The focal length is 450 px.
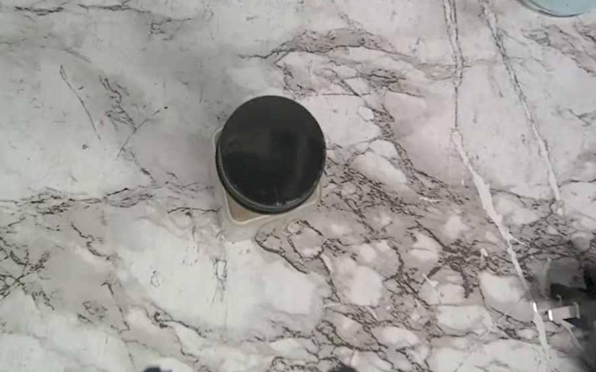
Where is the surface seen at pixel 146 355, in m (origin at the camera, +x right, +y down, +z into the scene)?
(-0.083, 0.085, 0.245)

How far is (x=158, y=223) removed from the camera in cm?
25.8

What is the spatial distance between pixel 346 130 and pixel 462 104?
0.081 metres

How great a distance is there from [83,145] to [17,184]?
0.138 ft

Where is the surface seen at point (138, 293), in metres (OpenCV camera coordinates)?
(-0.090, 0.056, 0.249)

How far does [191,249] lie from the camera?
0.259 metres

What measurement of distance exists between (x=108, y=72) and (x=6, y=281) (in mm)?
127

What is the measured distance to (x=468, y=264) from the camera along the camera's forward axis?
29.1cm

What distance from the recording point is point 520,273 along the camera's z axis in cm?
29.7

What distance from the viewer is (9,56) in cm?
25.5

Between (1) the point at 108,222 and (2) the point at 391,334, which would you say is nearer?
(1) the point at 108,222

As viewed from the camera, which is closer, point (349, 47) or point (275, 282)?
point (275, 282)

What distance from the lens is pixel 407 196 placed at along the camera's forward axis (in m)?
0.291

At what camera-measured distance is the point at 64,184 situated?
250 millimetres

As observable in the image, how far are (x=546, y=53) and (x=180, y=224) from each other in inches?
10.71

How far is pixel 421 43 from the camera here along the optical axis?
313 mm

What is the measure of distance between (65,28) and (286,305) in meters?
0.212

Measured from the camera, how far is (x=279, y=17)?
29.6 cm

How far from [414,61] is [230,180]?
0.631 ft

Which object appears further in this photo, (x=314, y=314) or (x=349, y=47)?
(x=349, y=47)

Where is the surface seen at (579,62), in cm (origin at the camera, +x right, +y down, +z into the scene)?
(19.3, -8.3, 33.4)
